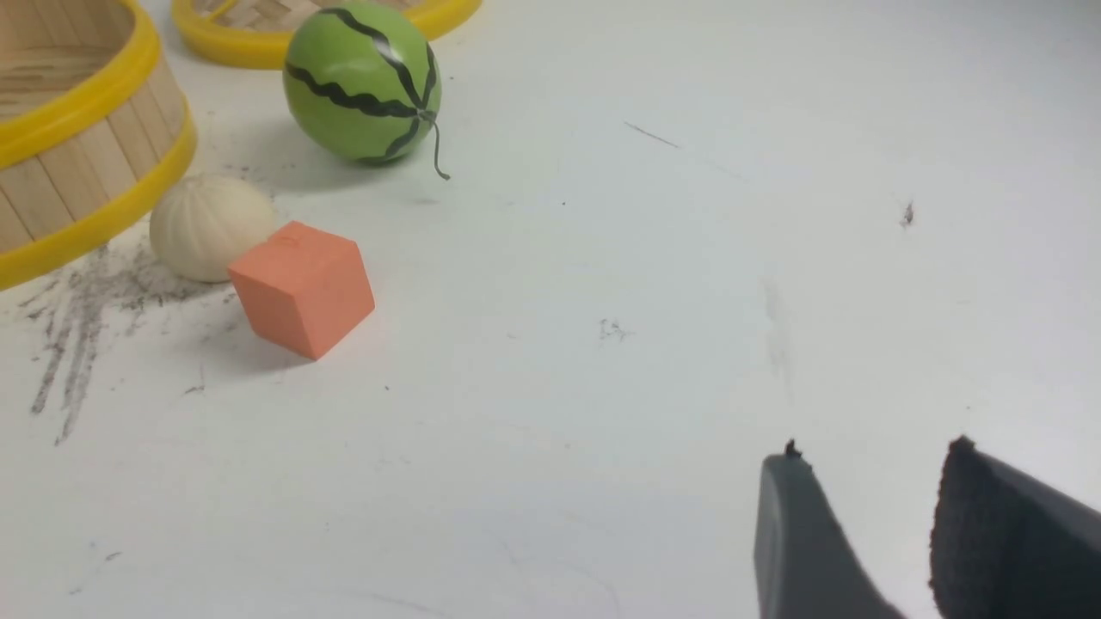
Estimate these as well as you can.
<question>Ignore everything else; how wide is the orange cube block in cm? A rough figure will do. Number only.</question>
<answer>5</answer>
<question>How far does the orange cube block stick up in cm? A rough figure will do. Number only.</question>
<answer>4</answer>
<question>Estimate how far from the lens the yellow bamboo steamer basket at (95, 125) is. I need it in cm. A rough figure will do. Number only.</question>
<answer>35</answer>
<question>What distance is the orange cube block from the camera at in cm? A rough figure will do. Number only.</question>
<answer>29</answer>
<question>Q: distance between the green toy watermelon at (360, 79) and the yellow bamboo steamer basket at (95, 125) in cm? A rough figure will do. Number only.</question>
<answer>12</answer>
